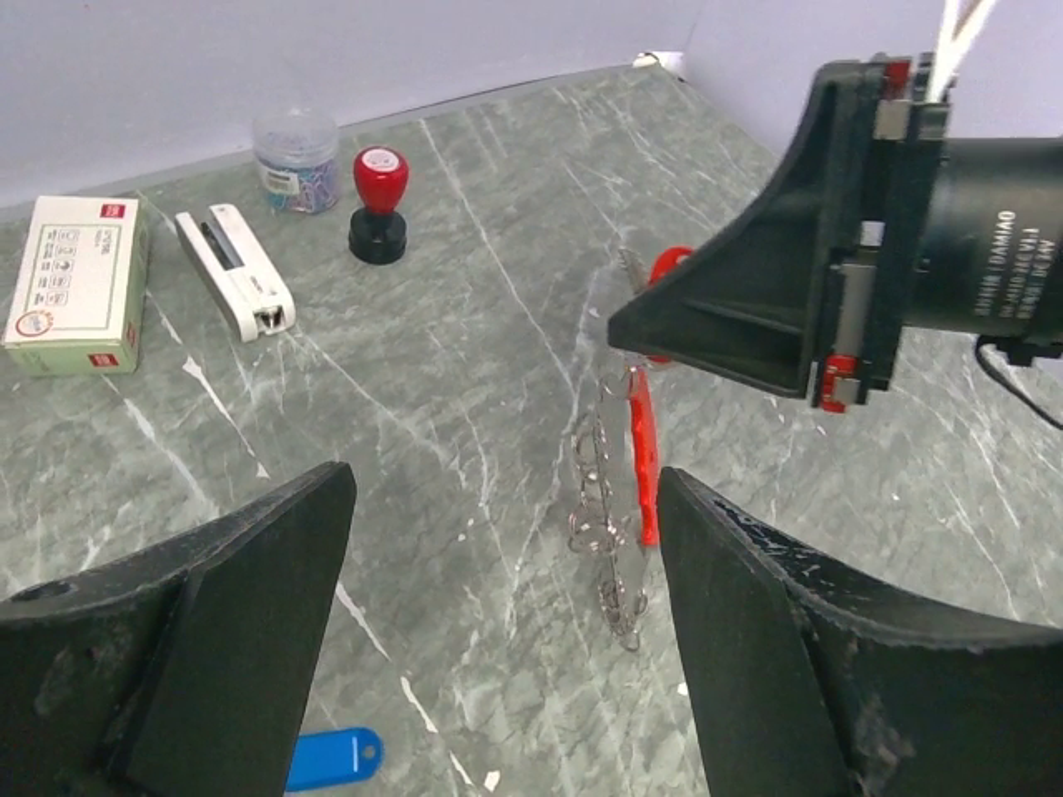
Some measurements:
### Is the white stapler under 17 mm across? Yes or no?
No

### In this photo, with respect to the white stapler, does the small box located at 83,274 appear left or right?
Left

